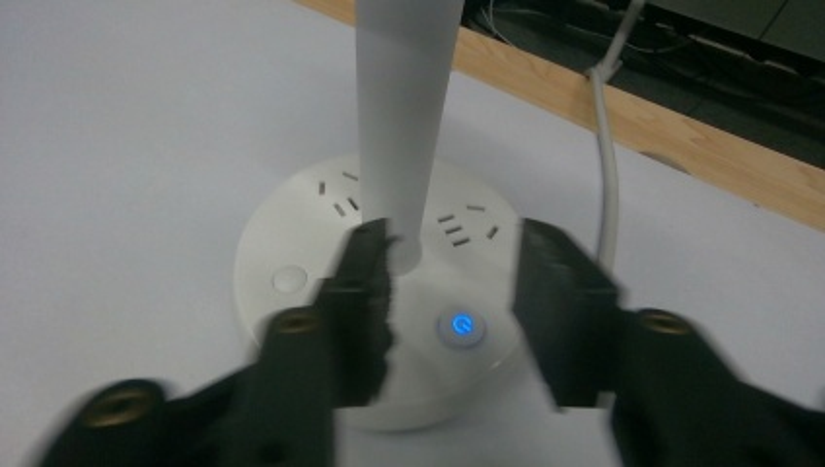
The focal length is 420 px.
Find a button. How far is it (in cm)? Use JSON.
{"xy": [462, 325], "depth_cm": 14.5}
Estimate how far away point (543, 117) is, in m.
0.273
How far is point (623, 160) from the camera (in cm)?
25.3
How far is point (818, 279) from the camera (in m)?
0.210
